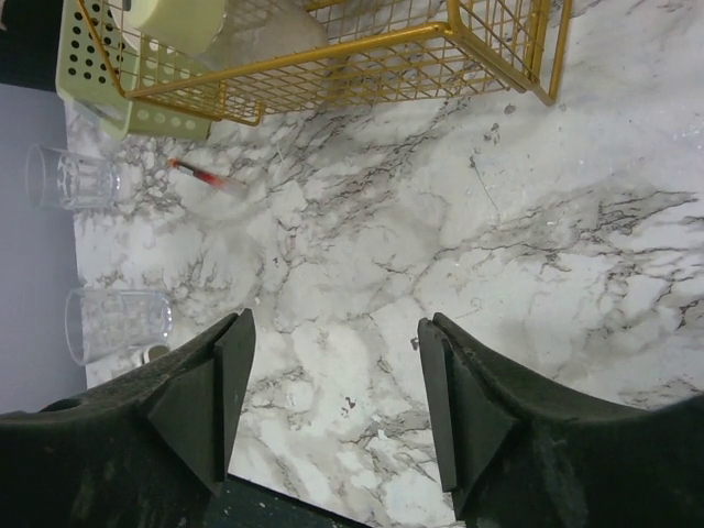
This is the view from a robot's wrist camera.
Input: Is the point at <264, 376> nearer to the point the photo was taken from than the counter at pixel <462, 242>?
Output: no
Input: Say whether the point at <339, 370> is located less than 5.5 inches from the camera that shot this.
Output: no
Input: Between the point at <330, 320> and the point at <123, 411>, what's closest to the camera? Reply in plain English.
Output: Between the point at <330, 320> and the point at <123, 411>, the one that comes first in depth is the point at <123, 411>.
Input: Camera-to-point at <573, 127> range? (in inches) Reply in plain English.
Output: The depth of the point at <573, 127> is 8.8 inches.
